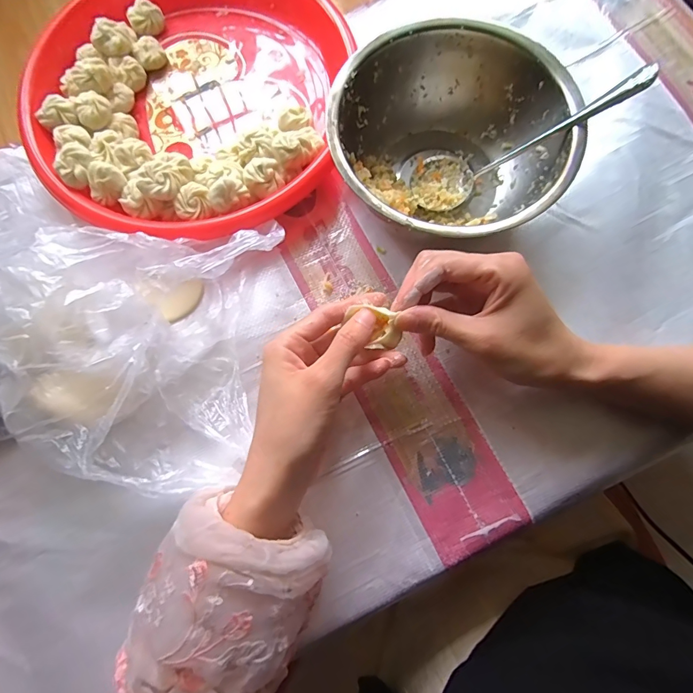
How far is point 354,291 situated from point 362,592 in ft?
0.749

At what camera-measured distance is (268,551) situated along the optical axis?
216 millimetres

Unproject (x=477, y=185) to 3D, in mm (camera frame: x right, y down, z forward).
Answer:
(119, -147, 360)

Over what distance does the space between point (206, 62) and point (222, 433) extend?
0.368m

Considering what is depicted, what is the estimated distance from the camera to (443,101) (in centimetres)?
36.4

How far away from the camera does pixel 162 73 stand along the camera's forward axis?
39.4cm

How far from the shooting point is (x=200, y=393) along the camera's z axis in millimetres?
317

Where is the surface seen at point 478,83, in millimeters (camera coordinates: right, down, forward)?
(116, -231, 346)

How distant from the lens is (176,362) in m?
0.311

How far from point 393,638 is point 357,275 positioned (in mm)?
381

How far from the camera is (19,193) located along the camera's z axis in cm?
36.6

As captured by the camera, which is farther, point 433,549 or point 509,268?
point 433,549

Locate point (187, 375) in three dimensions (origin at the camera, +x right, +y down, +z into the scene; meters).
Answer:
(-0.126, 0.023, 0.314)

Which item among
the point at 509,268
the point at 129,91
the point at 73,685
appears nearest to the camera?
the point at 509,268

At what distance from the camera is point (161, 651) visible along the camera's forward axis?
0.684 feet

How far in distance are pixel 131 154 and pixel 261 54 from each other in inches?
6.83

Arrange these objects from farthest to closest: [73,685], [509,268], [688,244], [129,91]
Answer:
1. [129,91]
2. [688,244]
3. [73,685]
4. [509,268]

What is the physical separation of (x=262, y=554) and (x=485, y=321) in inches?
7.38

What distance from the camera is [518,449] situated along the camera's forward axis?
30.0cm

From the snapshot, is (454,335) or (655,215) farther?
(655,215)

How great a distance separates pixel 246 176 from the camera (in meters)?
0.325

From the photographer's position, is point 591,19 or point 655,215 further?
point 591,19

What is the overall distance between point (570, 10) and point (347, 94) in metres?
0.290
